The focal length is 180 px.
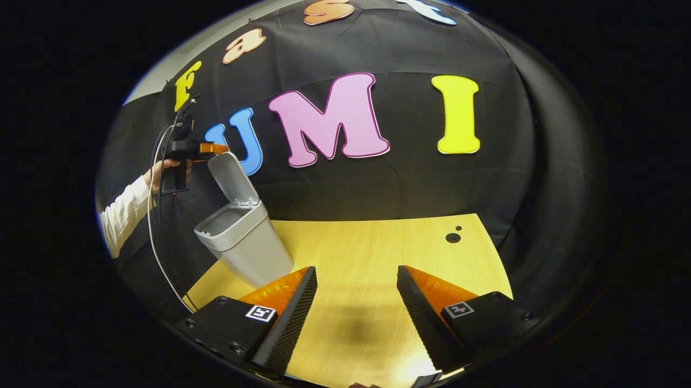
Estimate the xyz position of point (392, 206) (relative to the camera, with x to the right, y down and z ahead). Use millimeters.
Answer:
(175, 34, 645)

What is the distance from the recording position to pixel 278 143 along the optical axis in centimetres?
58.5

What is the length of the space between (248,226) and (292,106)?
1.456ft

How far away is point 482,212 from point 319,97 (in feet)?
2.51

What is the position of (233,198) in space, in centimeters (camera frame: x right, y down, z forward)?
(-39.6, 0.1, 51.4)

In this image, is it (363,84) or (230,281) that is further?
(230,281)

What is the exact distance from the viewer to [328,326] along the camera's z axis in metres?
0.33

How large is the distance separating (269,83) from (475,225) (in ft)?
3.17

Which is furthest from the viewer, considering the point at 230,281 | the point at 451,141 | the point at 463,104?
the point at 230,281

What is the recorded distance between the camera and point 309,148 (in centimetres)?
56.8

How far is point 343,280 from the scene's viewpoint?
47.6cm

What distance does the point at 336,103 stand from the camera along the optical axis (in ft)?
1.46

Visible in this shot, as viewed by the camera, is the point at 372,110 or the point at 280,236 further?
the point at 280,236

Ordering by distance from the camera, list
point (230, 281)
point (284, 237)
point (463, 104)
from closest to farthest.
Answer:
point (463, 104), point (230, 281), point (284, 237)

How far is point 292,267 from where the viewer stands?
57.2cm

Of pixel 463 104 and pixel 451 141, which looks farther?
pixel 451 141

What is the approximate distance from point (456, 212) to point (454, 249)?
194 millimetres

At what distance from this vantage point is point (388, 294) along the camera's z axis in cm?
39.3

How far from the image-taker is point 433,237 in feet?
1.78

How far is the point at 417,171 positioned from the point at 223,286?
36.03 inches

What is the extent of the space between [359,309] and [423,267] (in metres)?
0.23

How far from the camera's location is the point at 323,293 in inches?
17.32

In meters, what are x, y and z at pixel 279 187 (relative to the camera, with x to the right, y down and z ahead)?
(-0.296, -0.055, 0.729)
